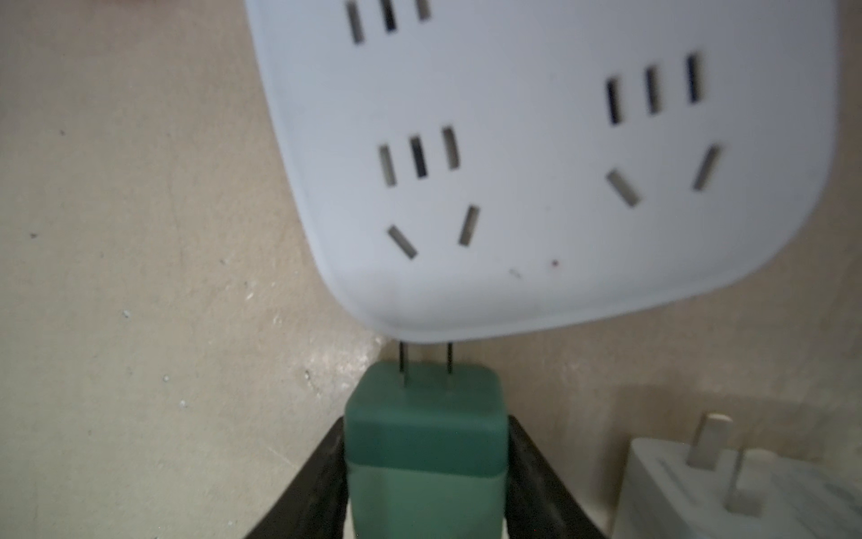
Query: Sliding the white adapter straight sideways in the image until it meets the dark green plug, which direction would it travel: right or left?
Result: left
Query: Dragging the white adapter to the right in the image: away from the centre or toward the centre?
Result: away from the centre
